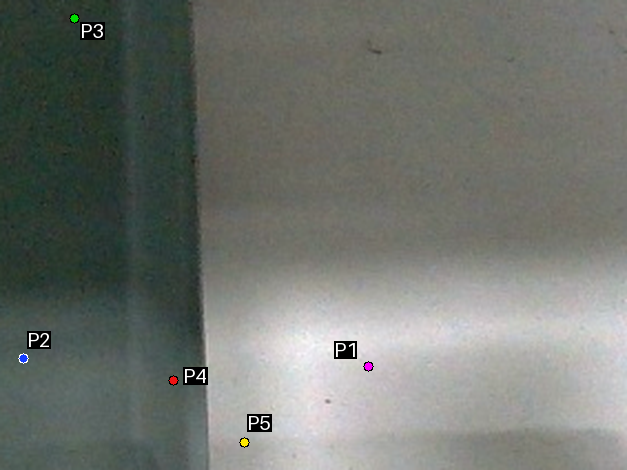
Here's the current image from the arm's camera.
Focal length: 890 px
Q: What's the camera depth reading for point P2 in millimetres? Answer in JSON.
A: {"estimate_mm": 103}
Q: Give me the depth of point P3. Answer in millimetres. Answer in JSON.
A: {"estimate_mm": 117}
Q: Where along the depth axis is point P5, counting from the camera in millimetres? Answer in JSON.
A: {"estimate_mm": 105}
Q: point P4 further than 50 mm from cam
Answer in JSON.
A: {"estimate": true}
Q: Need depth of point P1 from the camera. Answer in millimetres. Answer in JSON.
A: {"estimate_mm": 109}
